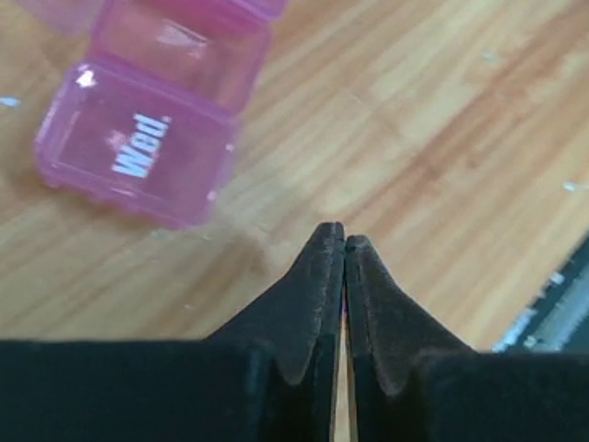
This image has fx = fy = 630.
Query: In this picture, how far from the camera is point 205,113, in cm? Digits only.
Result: 14.5
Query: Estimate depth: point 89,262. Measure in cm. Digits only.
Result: 15.9
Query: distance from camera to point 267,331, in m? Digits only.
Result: 0.088
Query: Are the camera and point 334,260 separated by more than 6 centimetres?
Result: Yep
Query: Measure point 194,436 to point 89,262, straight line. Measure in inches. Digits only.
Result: 5.3
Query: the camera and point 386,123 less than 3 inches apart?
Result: Nope
